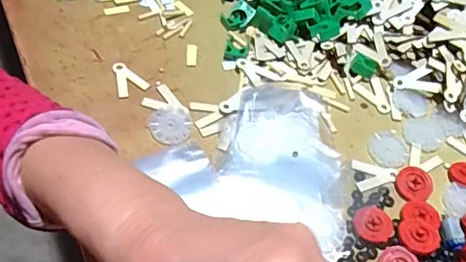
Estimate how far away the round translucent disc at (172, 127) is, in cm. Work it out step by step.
Edge pixels: (148, 125), (190, 125)
Physical size ≈ 4.0 cm
Size in the image = 190 - 148 = 42 px
Focal length ≈ 470 px
Distance from the camera = focal length · physical size / size in the image = 470 · 4.0 / 42 = 44.8 cm
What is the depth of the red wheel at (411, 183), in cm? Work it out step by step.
Edge pixels: (394, 183), (432, 183)
Physical size ≈ 3.6 cm
Size in the image = 432 - 394 = 38 px
Distance from the camera = focal length · physical size / size in the image = 470 · 3.6 / 38 = 44.5 cm
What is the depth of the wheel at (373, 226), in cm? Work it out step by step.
Edge pixels: (353, 224), (393, 224)
Physical size ≈ 3.4 cm
Size in the image = 393 - 353 = 40 px
Distance from the camera = focal length · physical size / size in the image = 470 · 3.4 / 40 = 40.0 cm
